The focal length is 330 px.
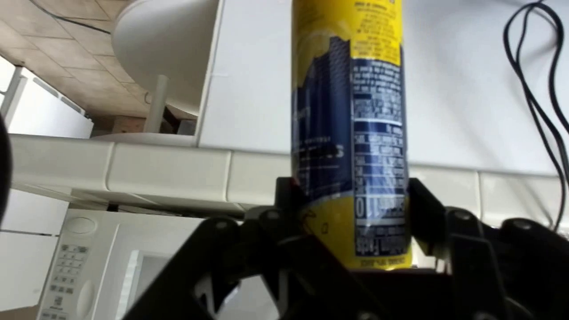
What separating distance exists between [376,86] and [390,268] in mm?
76

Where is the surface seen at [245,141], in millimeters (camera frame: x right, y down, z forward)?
(-54, -26, 429)

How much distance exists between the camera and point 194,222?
52.3 centimetres

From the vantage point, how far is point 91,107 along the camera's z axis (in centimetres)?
267.8

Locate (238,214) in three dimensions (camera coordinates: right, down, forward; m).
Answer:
(-0.080, 0.087, 0.537)

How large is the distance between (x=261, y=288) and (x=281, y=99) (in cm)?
28.2

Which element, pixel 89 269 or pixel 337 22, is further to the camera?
pixel 89 269

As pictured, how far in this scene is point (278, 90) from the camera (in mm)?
456

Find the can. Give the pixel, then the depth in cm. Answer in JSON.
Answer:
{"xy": [329, 133], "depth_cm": 13.8}

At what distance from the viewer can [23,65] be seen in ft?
6.843

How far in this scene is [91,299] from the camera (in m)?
0.518

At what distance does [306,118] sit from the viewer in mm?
146

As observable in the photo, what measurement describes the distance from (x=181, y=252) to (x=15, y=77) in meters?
2.642

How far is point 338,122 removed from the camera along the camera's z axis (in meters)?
0.137

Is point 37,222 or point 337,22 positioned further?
point 37,222

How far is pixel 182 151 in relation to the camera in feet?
1.374

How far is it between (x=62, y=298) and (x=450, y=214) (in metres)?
0.616

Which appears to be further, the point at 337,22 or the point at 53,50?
the point at 53,50
